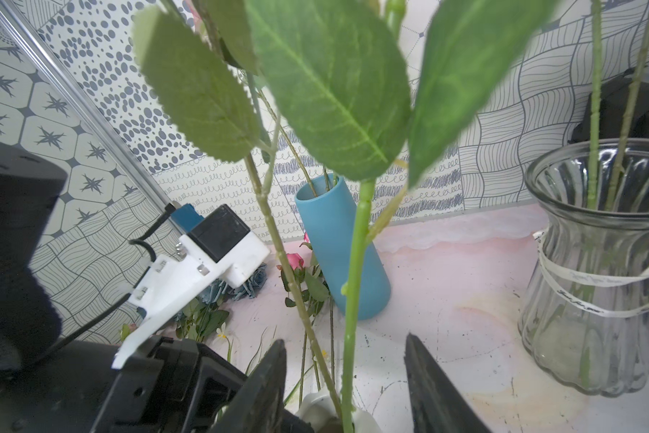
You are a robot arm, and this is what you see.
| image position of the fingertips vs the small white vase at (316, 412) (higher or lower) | Higher. |
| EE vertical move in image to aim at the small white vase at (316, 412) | Down. |
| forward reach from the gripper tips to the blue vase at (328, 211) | 21.0 centimeters. |
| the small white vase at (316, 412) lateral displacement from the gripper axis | 1.8 centimeters to the left. |
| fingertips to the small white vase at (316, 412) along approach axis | 2.3 centimeters. |
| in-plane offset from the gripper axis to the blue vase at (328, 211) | 2.0 centimeters to the left; 4.7 centimeters down. |
